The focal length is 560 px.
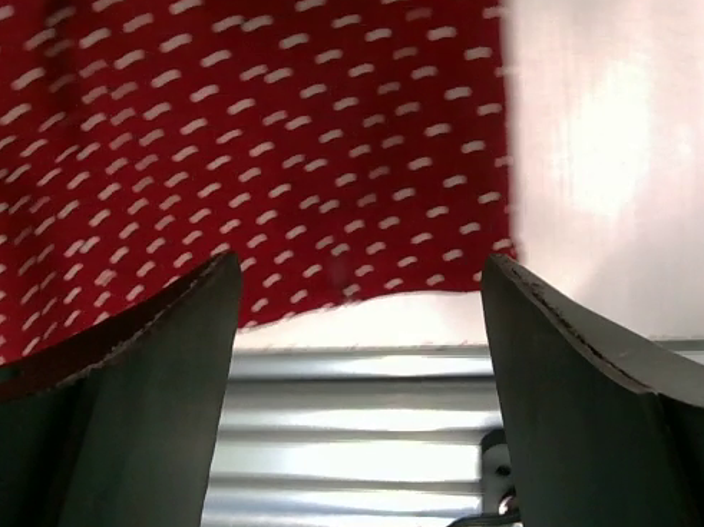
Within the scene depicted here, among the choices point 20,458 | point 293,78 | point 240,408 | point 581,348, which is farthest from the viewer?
point 240,408

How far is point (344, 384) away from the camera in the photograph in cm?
25.3

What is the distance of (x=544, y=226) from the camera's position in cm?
22.0

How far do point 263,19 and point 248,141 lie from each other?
1.72 inches

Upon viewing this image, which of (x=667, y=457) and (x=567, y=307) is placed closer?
(x=667, y=457)

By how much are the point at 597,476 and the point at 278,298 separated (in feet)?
0.562

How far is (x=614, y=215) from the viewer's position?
214 millimetres

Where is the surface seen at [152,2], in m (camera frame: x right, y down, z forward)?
(-0.069, -0.091, 0.187)

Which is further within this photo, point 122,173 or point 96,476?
point 122,173

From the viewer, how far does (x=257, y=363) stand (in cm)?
25.7

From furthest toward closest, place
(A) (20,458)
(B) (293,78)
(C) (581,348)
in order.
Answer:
(B) (293,78), (C) (581,348), (A) (20,458)

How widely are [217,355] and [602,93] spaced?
0.171m

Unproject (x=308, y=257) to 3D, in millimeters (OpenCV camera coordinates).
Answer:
(-18, -4, 227)

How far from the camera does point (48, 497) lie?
2.51 inches

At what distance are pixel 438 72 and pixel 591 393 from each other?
0.148m

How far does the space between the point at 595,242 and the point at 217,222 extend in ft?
0.504

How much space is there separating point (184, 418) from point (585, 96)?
7.19 inches

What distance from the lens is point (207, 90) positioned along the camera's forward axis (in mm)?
202

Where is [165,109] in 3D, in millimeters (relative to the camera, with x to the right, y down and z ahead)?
(-70, -59, 205)

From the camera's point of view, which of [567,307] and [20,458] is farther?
[567,307]

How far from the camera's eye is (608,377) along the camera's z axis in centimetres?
7.4

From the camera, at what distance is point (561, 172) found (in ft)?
0.699

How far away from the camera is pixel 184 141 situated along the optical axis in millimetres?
210
